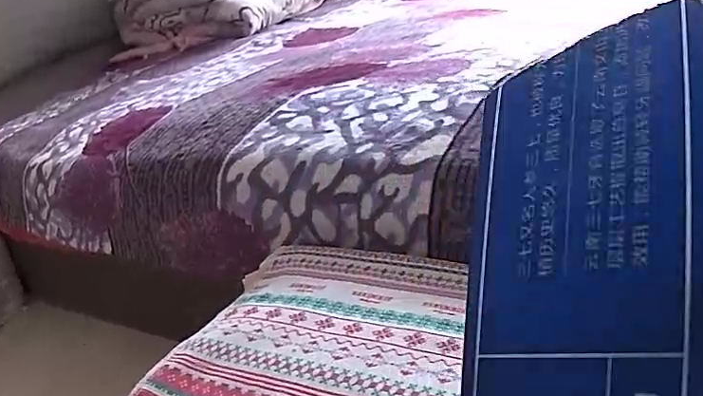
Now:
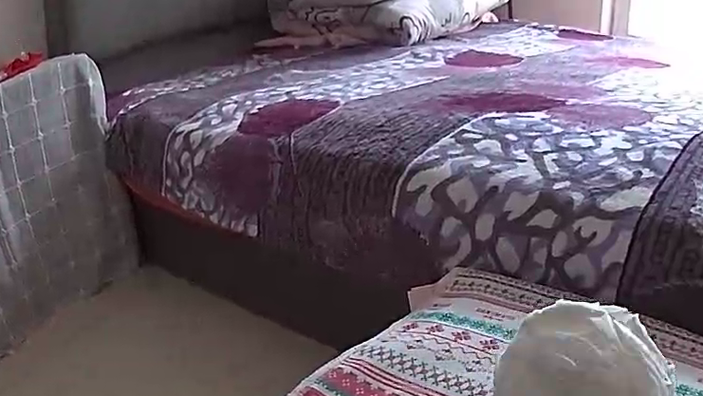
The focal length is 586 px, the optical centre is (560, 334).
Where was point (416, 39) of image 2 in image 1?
[258, 27]
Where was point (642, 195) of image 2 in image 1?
[442, 142]
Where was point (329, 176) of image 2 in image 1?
[161, 181]
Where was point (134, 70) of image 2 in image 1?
out of view
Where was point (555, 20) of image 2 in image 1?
out of view
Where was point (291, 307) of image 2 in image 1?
[156, 315]
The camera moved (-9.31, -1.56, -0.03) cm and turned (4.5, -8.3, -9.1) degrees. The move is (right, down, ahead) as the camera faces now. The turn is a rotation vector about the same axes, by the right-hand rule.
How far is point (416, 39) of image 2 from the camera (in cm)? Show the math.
Match in image 1: (258, 27)
Lens distortion: too large to triangulate
Depth by eye ≈ 145.2 cm
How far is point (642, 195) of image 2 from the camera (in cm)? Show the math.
Match in image 1: (442, 142)
Lens distortion: too large to triangulate
Depth by eye ≈ 58.9 cm
